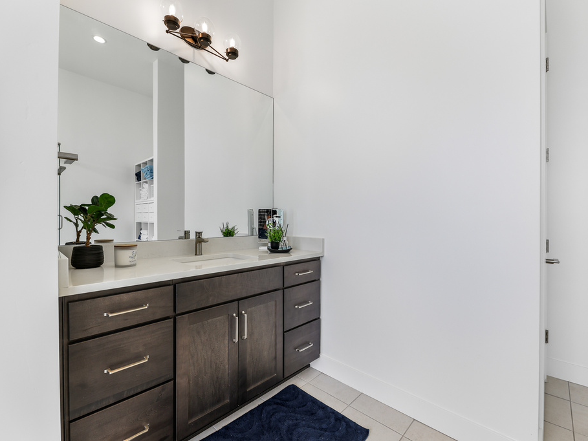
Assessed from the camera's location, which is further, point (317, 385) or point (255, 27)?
point (255, 27)

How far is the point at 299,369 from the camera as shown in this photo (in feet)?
6.55

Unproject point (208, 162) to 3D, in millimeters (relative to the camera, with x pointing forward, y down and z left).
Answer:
(2125, -434, 638)

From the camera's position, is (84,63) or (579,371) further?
(579,371)

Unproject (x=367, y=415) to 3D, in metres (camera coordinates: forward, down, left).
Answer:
(1.65, 1.14, -0.43)

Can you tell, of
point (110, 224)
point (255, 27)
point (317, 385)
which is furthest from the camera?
point (255, 27)

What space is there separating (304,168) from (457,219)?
1.15m

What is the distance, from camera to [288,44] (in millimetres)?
2362

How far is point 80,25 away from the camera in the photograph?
5.07 feet

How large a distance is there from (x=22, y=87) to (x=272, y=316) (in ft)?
4.97

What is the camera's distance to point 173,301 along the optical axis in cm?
130

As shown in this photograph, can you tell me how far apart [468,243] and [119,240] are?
1947 mm

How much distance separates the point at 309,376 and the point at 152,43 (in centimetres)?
249

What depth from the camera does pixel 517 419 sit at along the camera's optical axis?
1309mm

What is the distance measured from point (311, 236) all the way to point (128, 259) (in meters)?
1.22

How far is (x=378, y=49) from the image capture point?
1.80 m

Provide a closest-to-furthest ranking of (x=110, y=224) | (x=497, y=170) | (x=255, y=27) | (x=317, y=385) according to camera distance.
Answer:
(x=497, y=170), (x=110, y=224), (x=317, y=385), (x=255, y=27)

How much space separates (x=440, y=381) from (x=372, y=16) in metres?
2.25

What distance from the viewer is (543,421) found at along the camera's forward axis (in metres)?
1.32

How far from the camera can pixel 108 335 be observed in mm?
1108

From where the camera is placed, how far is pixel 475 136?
1434 millimetres

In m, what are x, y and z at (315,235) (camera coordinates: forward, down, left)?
(2.16, 0.11, -0.17)

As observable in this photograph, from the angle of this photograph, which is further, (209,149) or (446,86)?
(209,149)
